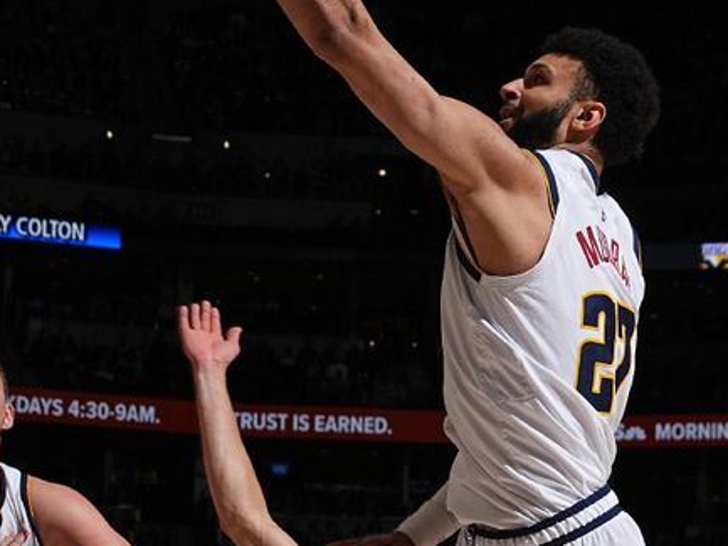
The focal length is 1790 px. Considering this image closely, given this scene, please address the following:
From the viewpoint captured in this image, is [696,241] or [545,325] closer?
[545,325]

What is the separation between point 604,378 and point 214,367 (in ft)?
5.67

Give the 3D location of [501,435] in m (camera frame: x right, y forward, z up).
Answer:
(0.31, 4.00, -0.37)

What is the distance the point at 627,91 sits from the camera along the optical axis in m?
4.36

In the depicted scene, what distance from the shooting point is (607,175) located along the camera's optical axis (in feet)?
100

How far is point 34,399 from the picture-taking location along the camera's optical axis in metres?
26.3

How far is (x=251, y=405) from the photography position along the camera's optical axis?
28110mm

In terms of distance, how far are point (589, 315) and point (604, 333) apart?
70mm

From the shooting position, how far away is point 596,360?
4.09 metres

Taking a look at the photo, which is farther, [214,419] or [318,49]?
[214,419]

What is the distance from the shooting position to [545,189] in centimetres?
399

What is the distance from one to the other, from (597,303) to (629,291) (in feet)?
0.71

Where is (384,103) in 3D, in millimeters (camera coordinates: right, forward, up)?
(42, 3737, 356)

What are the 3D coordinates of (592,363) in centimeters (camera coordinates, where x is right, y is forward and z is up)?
(52, 408, -21)

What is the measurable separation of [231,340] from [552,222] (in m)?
1.85

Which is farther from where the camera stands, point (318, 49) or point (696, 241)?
point (696, 241)

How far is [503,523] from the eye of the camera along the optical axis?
3970 millimetres

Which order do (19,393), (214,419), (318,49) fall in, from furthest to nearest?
(19,393)
(214,419)
(318,49)

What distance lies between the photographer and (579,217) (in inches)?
161

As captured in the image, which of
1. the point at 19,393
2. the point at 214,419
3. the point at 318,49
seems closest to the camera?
the point at 318,49

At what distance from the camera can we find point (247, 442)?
30.2 metres

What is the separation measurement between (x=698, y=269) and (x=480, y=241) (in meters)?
25.5

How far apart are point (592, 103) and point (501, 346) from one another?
0.74 m
